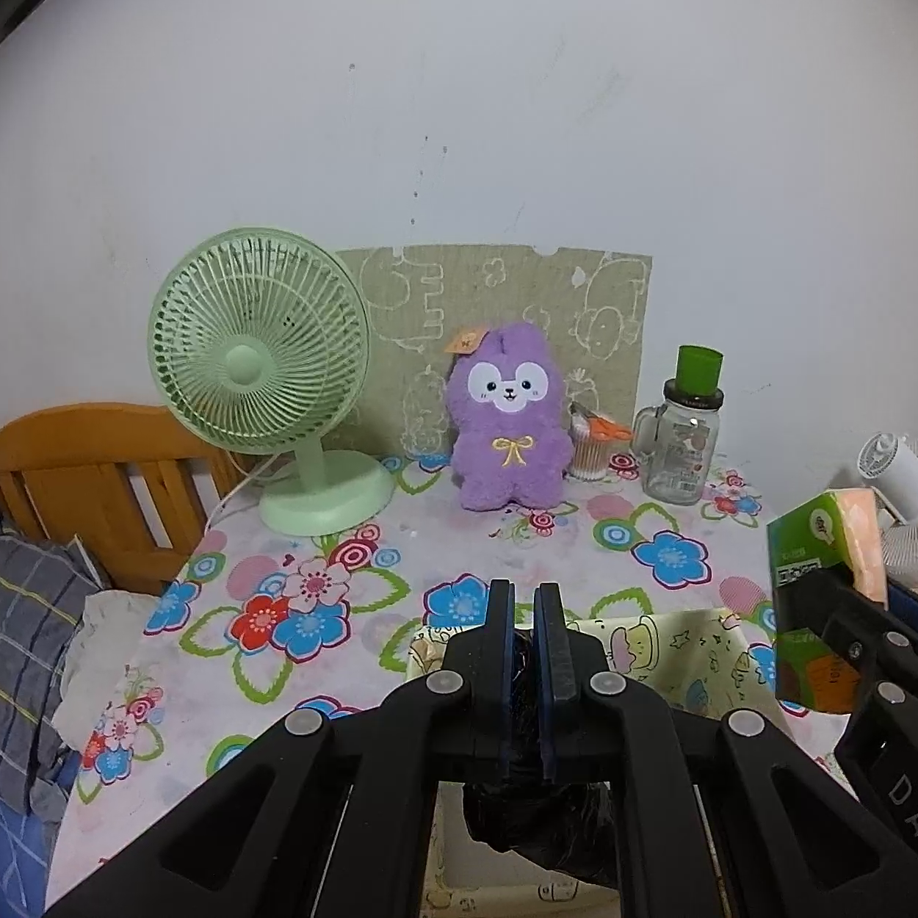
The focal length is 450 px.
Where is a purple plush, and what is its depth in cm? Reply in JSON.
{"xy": [507, 396], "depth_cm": 49.4}
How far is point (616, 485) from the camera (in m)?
0.57
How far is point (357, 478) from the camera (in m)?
0.52
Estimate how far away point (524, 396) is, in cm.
49.7
